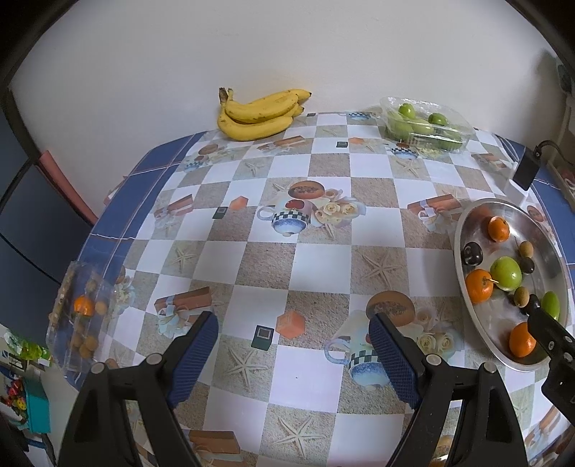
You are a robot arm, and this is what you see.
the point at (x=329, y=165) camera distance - 0.34 metres
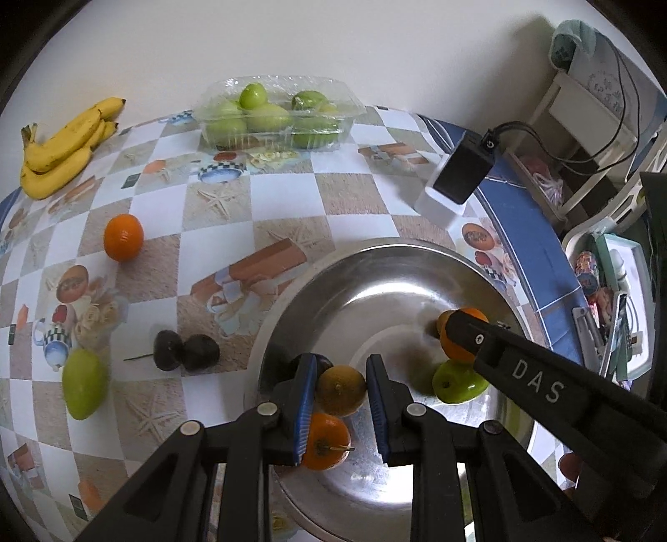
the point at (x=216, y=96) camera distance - 0.22 metres
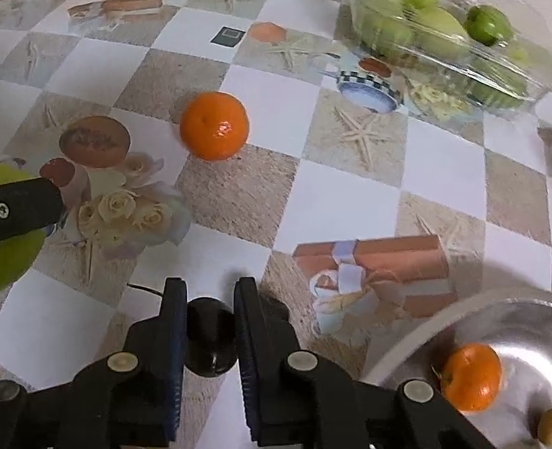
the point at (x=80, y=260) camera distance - 0.20 metres
